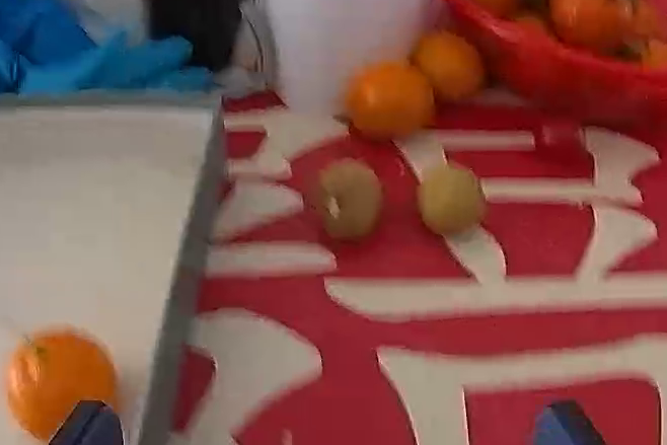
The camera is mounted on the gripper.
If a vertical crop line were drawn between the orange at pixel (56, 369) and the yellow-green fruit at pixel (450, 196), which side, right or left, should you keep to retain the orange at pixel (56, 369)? left
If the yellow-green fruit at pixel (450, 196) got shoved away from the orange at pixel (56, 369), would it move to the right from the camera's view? yes
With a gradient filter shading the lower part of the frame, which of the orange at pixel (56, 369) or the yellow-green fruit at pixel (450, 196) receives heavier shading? the orange
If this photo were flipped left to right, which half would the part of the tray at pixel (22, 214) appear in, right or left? right
